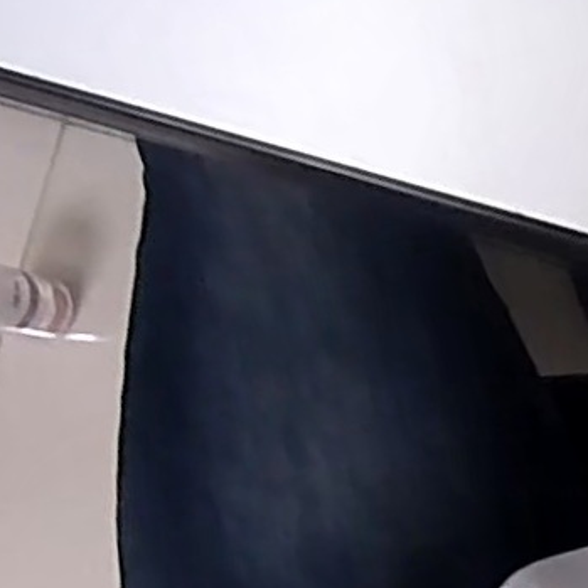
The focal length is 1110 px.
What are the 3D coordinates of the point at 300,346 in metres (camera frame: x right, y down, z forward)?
(0.002, 0.019, 0.398)

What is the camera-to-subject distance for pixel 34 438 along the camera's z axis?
102.0 cm

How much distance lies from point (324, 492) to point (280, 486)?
0.051 ft

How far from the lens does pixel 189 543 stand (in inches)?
15.25

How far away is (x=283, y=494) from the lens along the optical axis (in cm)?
38.7

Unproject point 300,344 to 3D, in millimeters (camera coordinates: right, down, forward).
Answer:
(2, 18, 399)

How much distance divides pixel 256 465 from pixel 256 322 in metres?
0.052

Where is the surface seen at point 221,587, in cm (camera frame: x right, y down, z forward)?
(-2.5, 10.1, 37.8)

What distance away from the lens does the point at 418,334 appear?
1.334 feet

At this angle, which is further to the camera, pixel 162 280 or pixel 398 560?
pixel 162 280

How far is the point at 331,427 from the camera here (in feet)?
1.284

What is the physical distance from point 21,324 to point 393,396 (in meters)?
0.550

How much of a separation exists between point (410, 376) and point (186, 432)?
0.273ft

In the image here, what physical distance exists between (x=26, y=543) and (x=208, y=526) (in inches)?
28.13

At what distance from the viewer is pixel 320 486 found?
0.387m

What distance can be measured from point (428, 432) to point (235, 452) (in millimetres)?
70

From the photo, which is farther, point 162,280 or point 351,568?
point 162,280

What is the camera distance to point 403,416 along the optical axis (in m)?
0.394

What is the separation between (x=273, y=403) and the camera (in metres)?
0.394

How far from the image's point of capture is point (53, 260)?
3.130 ft
